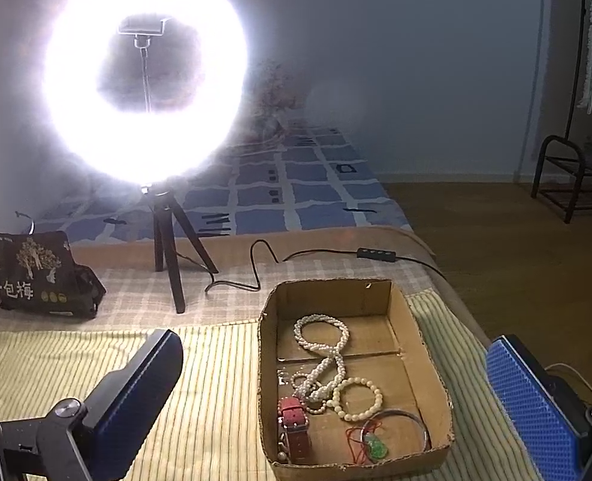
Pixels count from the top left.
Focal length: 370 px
(1) So how far away from us is the spot at pixel x=281, y=315 in this picture?
(1) 95cm
(2) 26cm
(3) 50cm
(4) 182cm
Solution: 3
(2) Of the striped bedspread at x=210, y=437 and the spot at pixel x=34, y=102, which sits deeper in the scene?
(1) the striped bedspread at x=210, y=437
(2) the spot at pixel x=34, y=102
Solution: 2
(3) Give me the range from the camera to the spot at pixel x=49, y=329.
(1) 48cm
(2) 72cm
Solution: 1
(4) Which is the more distant of the spot at pixel x=283, y=15 and the spot at pixel x=191, y=384?
(1) the spot at pixel x=191, y=384
(2) the spot at pixel x=283, y=15
Solution: 2
(5) Is the spot at pixel x=296, y=329 nearer to the camera than the spot at pixel x=420, y=244, or the other way round?
(1) the spot at pixel x=296, y=329
(2) the spot at pixel x=420, y=244
Solution: 1
(6) how far is it the striped bedspread at x=210, y=437 to the spot at pixel x=420, y=244
(1) 54cm
(2) 98cm
Solution: 1
